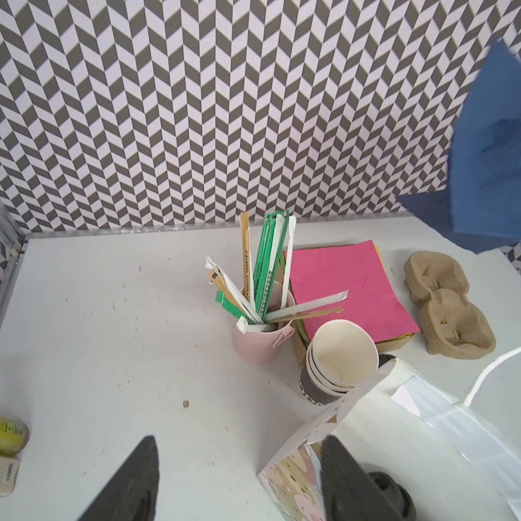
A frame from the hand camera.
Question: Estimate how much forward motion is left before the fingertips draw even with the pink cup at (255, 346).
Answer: 313 mm

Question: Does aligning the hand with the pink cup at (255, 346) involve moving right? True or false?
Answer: true

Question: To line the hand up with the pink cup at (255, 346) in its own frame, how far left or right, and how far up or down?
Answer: 49 mm to the right, then 215 mm down

